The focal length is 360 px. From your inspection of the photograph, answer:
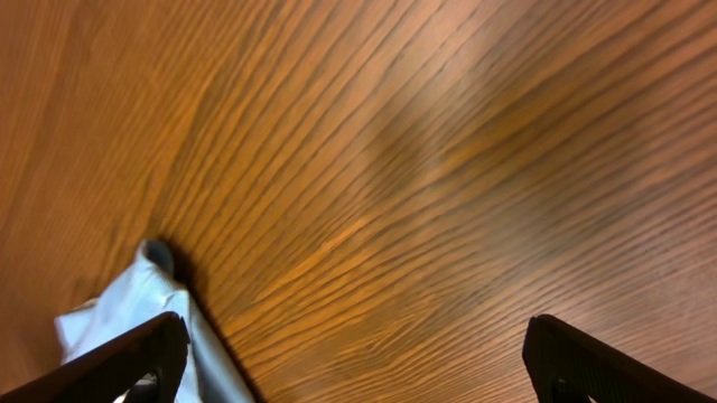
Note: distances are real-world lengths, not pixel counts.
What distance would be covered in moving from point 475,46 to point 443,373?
7.67 inches

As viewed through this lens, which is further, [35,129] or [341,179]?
[35,129]

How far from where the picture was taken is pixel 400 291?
8.80 inches

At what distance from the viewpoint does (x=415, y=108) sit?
18.4cm

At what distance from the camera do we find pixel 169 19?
0.213m

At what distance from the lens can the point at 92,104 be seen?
0.256 metres

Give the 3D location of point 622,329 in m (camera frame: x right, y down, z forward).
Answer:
(0.139, 0.068, 0.187)

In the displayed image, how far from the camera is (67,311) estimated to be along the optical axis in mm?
357

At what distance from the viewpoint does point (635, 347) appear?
0.188 meters

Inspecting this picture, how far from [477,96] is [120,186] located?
0.856ft

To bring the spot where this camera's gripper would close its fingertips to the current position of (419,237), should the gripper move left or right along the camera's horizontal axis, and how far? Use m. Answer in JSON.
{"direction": "right", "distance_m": 0.037}

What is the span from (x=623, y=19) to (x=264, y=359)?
30.4 centimetres

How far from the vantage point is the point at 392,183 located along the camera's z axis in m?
0.202

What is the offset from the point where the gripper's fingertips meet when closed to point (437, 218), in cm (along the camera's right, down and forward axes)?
(4.5, -2.4, 10.5)

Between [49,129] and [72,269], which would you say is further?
[72,269]

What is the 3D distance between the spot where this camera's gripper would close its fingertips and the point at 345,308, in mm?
152

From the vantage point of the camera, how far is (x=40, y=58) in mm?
258

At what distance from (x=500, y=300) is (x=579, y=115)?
0.345 ft

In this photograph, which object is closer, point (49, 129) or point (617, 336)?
point (617, 336)

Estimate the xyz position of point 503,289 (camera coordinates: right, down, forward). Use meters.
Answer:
(0.082, 0.050, 0.201)

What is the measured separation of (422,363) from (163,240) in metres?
0.211

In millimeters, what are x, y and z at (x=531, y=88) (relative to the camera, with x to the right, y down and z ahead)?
(80, -50, 164)

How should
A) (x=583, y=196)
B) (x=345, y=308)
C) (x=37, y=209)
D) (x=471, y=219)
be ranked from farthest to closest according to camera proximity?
(x=37, y=209)
(x=345, y=308)
(x=471, y=219)
(x=583, y=196)

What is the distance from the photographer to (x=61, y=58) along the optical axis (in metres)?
0.252

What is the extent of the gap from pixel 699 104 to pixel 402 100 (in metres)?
0.123

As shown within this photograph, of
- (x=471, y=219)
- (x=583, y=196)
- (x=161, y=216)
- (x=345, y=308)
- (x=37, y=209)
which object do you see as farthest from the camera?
(x=37, y=209)

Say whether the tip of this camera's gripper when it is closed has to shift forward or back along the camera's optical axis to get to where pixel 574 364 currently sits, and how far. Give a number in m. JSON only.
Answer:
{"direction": "back", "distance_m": 0.020}
